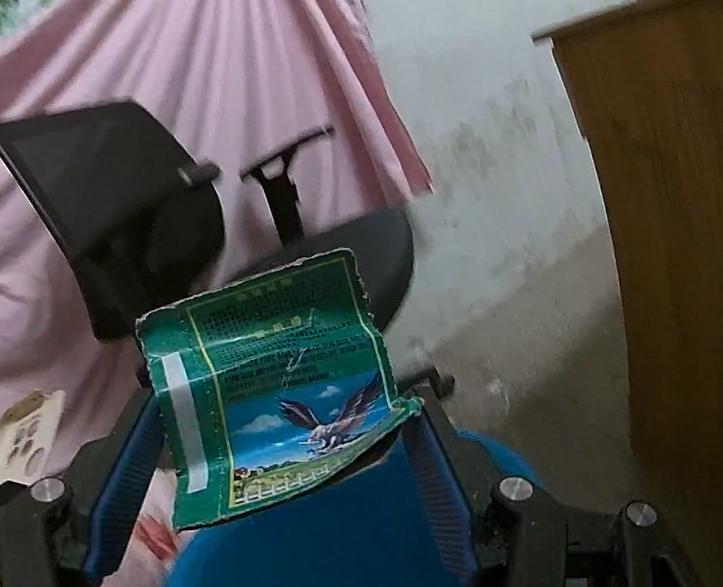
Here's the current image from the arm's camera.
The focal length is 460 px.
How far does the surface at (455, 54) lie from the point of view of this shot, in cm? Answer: approx. 125 centimeters
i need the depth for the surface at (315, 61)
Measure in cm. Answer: approx. 104 centimeters
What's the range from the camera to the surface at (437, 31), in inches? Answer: approx. 48 inches
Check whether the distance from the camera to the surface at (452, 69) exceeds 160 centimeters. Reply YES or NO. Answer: NO
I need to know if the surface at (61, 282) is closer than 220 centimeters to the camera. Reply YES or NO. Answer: YES
